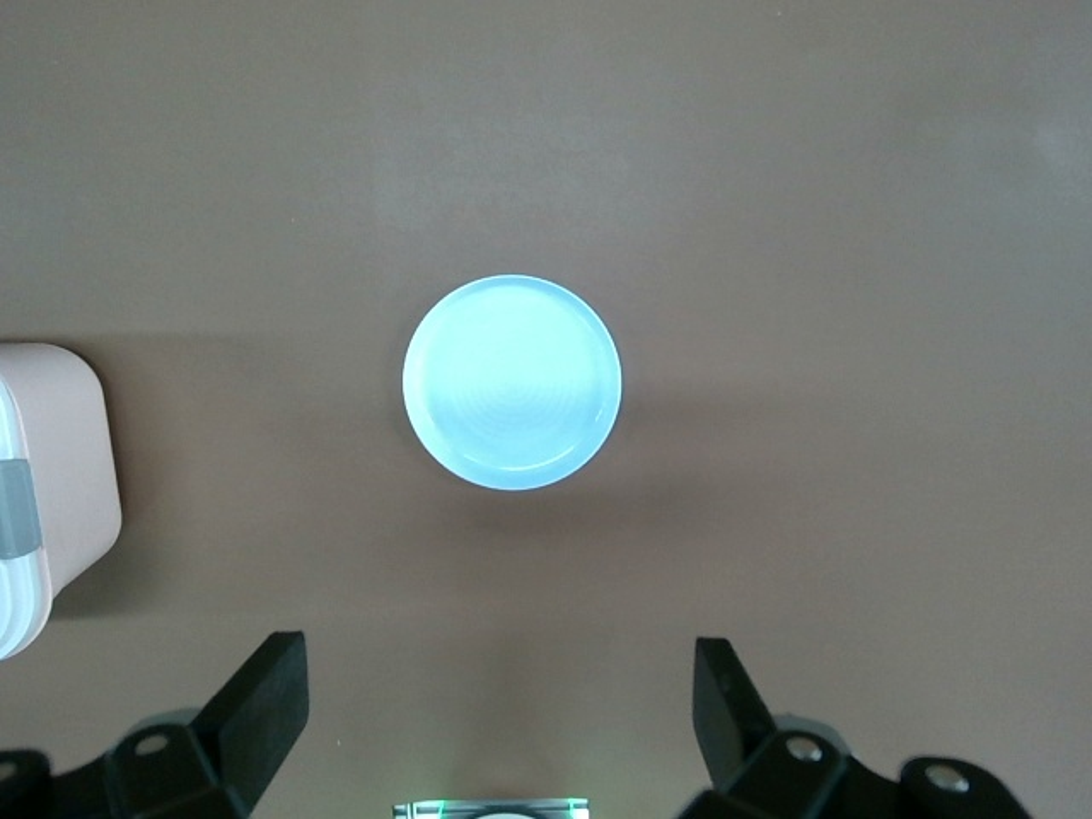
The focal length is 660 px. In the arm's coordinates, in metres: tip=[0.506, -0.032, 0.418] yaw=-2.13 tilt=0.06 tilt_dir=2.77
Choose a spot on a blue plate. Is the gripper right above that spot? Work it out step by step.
Blue plate: at (511, 383)
Where the gripper would land: (526, 395)
Offset right in the image ≈ -0.014 m
Offset up in the image ≈ 0.011 m
Image right, in the arm's axes = (cos(yaw), sin(yaw)) = (cos(-2.13), sin(-2.13)) = (-0.531, -0.848)
Image up, in the arm's axes = (-sin(yaw), cos(yaw)) = (0.848, -0.531)
Move = offset right × image right + offset up × image up = -0.014 × (-0.531, -0.848) + 0.011 × (0.848, -0.531) = (0.017, 0.006) m
Target = tip + move = (0.506, -0.032) + (0.017, 0.006) = (0.523, -0.026) m
Distance to move = √(0.017² + 0.006²) = 0.018 m
Lined up (within 0.02 m)? 0.018 < 0.02, so yes
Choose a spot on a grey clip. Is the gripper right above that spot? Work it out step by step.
Grey clip: at (17, 511)
Where the gripper would land: (526, 395)
Offset right in the image ≈ -0.334 m
Offset up in the image ≈ -0.047 m
Image right, in the arm's axes = (cos(yaw), sin(yaw)) = (cos(-2.13), sin(-2.13)) = (-0.531, -0.848)
Image up, in the arm's axes = (-sin(yaw), cos(yaw)) = (0.848, -0.531)
Move = offset right × image right + offset up × image up = -0.334 × (-0.531, -0.848) + (-0.047) × (0.848, -0.531) = (0.137, 0.308) m
Target = tip + move = (0.506, -0.032) + (0.137, 0.308) = (0.643, 0.276) m
Distance to move = √(0.137² + 0.308²) = 0.337 m
Lined up (within 0.02 m)? 0.337 ≥ 0.02, so no
